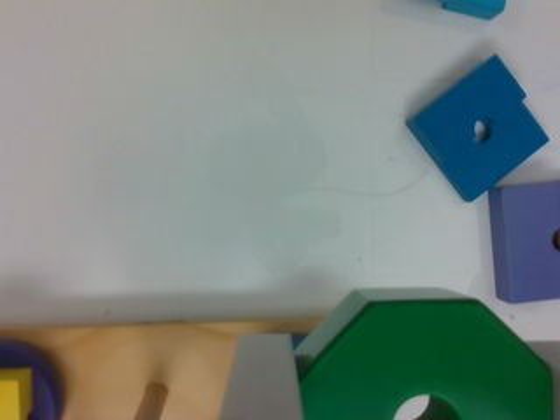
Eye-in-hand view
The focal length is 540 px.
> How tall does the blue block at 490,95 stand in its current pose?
16 millimeters
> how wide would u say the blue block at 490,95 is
69 millimeters
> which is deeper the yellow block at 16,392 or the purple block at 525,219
The purple block
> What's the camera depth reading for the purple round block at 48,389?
321 millimeters
